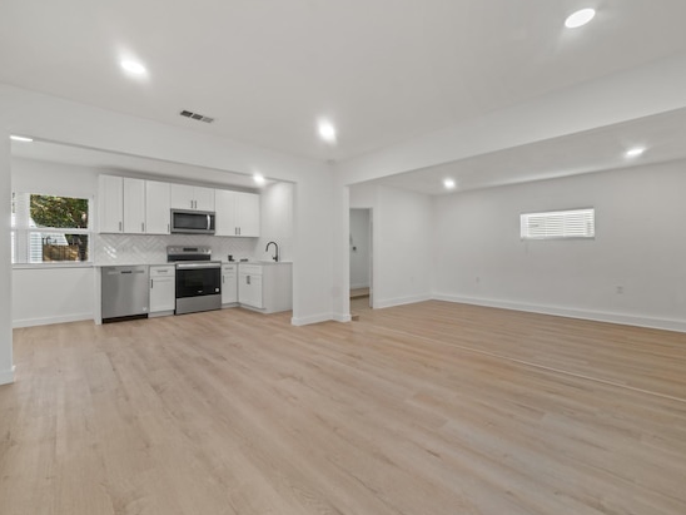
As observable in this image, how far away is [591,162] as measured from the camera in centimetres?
462

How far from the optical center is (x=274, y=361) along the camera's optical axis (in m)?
3.42

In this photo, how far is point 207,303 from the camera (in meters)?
6.30

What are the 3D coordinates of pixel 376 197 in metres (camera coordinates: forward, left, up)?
(6.55, -0.69, 1.23)

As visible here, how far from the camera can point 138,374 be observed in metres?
3.13

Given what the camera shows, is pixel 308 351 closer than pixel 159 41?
No

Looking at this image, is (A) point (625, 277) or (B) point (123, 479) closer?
(B) point (123, 479)

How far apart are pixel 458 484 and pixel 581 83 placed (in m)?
3.26

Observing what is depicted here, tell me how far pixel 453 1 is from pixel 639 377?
3443 millimetres

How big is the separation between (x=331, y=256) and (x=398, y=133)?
234cm

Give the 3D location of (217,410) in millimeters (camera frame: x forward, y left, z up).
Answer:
(2393, 912, -1114)

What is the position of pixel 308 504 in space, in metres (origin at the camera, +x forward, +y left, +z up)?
(1.49, 0.15, -1.12)

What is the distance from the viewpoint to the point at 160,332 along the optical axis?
470 cm

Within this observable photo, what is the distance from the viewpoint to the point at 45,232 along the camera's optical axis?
542 centimetres

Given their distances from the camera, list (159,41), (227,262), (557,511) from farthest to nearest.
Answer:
(227,262) → (159,41) → (557,511)

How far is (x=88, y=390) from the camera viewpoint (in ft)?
9.13

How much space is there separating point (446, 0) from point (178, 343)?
14.3 ft

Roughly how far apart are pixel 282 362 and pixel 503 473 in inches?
88.7

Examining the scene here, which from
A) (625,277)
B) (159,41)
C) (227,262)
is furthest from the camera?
(227,262)

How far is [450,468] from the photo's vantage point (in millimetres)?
1708

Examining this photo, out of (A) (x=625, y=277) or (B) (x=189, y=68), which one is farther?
(A) (x=625, y=277)

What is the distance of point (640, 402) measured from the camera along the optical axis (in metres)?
2.39

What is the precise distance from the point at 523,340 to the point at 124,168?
6.92 meters
